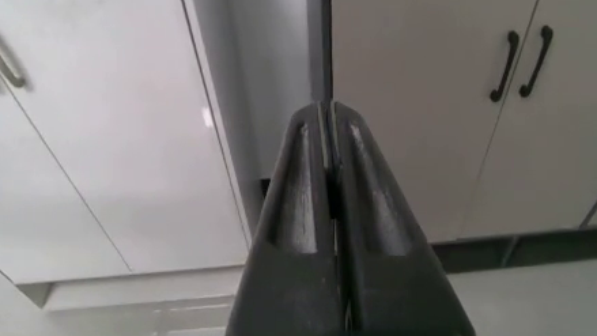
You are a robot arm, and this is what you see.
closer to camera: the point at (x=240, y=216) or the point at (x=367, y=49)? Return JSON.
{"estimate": "point at (x=367, y=49)"}
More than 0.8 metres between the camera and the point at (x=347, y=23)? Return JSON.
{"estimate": false}
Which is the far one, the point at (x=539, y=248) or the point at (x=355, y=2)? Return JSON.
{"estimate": "point at (x=539, y=248)"}
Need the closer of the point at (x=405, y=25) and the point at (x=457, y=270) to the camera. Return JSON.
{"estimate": "point at (x=405, y=25)"}
